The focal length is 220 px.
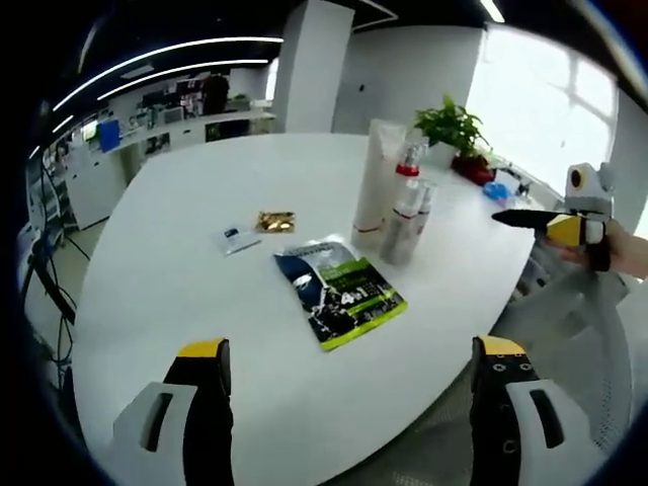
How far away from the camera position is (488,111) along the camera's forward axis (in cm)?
153.7

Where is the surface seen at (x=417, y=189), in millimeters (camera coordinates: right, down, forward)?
(88, -72, 242)

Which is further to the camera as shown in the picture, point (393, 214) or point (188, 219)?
point (188, 219)

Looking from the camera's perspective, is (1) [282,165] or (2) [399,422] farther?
(1) [282,165]

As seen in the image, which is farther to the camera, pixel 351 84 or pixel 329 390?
pixel 351 84

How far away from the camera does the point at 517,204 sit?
0.823 meters

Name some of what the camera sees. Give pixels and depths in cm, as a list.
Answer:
- table [182,294]: 20.2 cm
- flat green packet [338,289]: 25.3 cm
- bottles [406,219]: 25.9 cm
- plant [453,126]: 81.4 cm
- tall tube [377,176]: 25.5 cm

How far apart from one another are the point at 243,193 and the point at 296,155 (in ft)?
1.099

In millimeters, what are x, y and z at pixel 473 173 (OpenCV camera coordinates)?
(619, -365, 854)

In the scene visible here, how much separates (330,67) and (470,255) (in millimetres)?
2879

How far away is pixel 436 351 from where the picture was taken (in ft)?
0.672

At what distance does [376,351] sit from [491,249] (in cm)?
37.3

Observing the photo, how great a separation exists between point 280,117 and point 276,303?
2.801 m

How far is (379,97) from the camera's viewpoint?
2436mm

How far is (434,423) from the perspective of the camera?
139 millimetres

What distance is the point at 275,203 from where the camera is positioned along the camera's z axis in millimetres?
396

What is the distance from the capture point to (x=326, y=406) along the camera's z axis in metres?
0.149

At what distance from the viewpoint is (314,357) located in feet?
0.607
